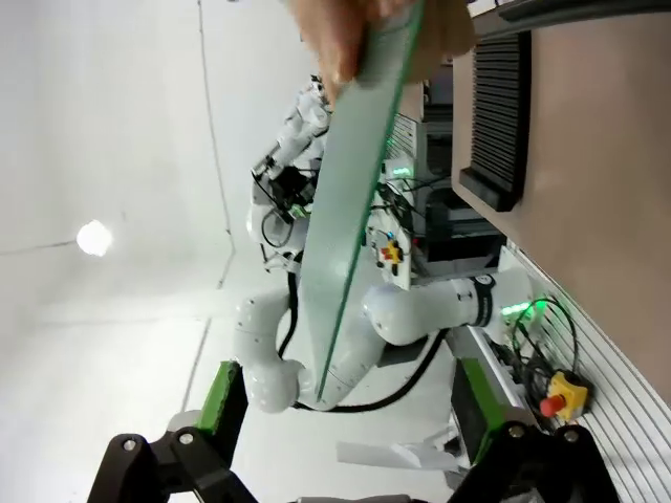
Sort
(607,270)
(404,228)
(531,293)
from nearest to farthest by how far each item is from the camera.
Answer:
(607,270) → (531,293) → (404,228)

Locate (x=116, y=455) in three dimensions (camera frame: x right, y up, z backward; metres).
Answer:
(-0.058, -0.052, -0.079)

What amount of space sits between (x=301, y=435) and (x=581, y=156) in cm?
268.0

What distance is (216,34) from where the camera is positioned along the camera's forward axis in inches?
150.59

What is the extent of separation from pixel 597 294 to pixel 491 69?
427 mm

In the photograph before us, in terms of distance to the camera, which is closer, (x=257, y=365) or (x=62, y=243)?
(x=257, y=365)

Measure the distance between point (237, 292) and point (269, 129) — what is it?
6.814 feet

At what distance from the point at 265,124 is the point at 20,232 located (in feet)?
12.060

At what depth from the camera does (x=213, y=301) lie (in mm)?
4272

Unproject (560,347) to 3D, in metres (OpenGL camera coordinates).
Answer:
(0.491, -0.194, -0.709)

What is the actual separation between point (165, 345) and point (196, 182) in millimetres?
2288

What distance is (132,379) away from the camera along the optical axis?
308.7 centimetres

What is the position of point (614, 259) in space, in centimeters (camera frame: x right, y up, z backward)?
(34.3, -0.1, -37.5)

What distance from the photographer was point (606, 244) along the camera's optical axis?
1.275 ft

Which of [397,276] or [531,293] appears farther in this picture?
[397,276]

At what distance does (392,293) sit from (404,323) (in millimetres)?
71

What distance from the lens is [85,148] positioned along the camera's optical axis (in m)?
4.228

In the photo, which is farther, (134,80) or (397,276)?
(134,80)

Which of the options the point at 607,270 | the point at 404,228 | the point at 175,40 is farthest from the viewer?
the point at 175,40

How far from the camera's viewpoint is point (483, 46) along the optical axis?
0.585 meters

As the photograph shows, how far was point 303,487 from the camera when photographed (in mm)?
2170

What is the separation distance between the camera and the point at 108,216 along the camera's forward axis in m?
4.749

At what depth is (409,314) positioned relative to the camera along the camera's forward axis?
78.8cm
